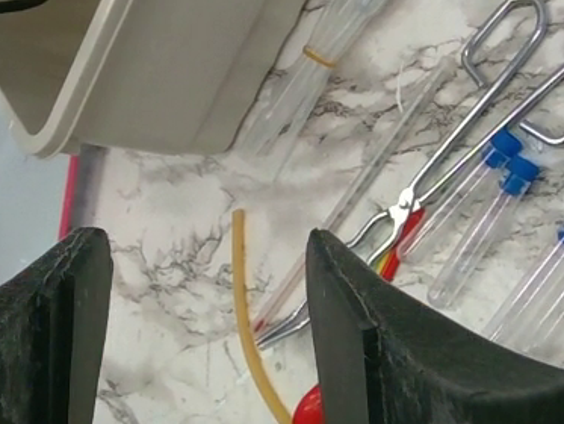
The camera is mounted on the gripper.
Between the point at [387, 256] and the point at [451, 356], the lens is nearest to the point at [451, 356].
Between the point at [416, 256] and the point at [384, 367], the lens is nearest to the point at [384, 367].
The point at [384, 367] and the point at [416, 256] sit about 280 mm from each other.
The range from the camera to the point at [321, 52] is 390 mm.
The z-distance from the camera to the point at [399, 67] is 374 mm.
